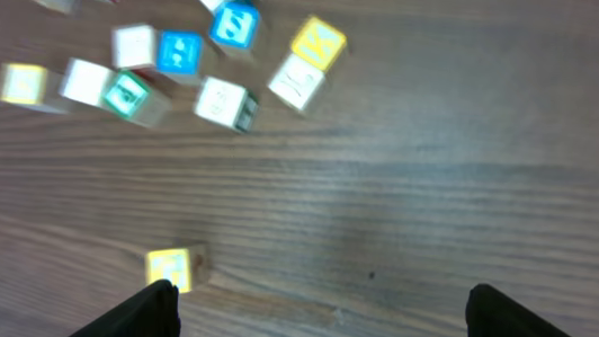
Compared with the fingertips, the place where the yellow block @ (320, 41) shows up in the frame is higher.
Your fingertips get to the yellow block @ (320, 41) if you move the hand 0.009 metres left, 0.046 metres up and 0.197 metres forward.
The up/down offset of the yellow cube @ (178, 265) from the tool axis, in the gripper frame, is 0.094 metres down.
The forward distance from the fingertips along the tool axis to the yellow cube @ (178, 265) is 0.127 metres.
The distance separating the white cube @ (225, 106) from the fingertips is 0.197 metres.
